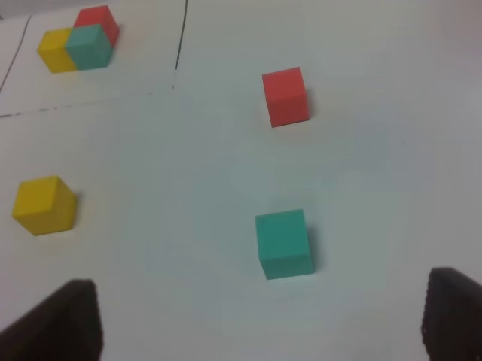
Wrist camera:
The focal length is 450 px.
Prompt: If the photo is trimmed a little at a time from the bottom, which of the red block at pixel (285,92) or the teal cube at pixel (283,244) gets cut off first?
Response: the teal cube

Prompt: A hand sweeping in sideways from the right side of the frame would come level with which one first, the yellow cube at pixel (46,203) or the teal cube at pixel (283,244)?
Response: the teal cube

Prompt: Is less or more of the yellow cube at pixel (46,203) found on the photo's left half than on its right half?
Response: more

